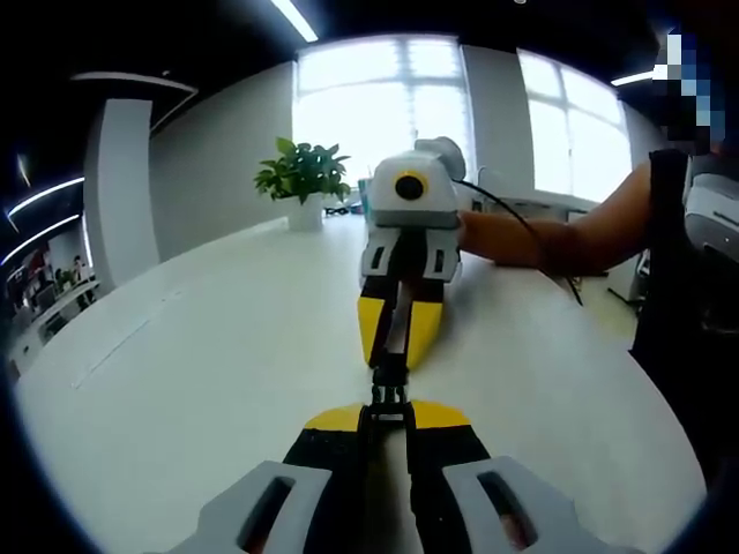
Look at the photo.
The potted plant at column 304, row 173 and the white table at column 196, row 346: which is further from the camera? The potted plant, by depth.
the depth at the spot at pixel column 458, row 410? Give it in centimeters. The camera is 12.6 cm from the spot at pixel column 458, row 410.
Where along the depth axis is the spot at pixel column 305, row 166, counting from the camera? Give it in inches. It's 29.8 in away.
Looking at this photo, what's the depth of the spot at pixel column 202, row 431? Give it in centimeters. Somewhere near 10.6 cm.
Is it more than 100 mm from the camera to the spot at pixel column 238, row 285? Yes.
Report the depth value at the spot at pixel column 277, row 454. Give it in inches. About 4.0 in from the camera.
